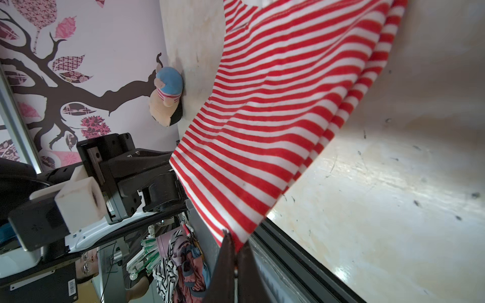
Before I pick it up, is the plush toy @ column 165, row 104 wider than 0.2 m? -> no
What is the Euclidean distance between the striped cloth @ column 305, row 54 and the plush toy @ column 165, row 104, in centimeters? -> 44.5 cm
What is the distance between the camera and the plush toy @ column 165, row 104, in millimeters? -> 496 mm
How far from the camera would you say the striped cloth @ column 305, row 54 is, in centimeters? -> 14.0 cm
